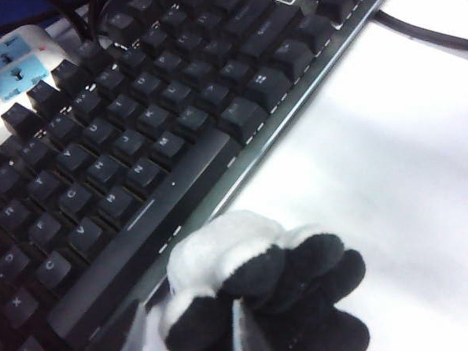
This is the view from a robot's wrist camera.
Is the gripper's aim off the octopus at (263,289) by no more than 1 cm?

no

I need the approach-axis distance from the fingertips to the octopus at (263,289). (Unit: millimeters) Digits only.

16

